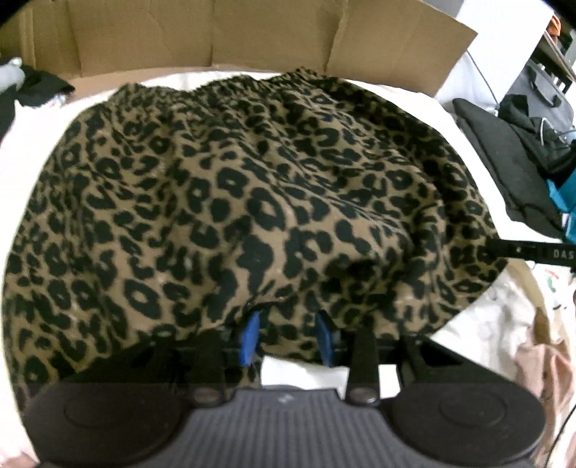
Let me know the depth of point (333, 126).
[A] 46.5 cm
[B] 26.0 cm
[C] 14.5 cm
[D] 83.3 cm
[B] 26.0 cm
Tell me the distance between the camera and point (354, 149).
[A] 8.2 cm
[B] 17.4 cm
[C] 25.3 cm
[D] 11.9 cm
[C] 25.3 cm
How far back from the lens is point (456, 340)?
[A] 154.6 cm
[B] 18.5 cm
[C] 37.6 cm
[D] 76.2 cm
[B] 18.5 cm
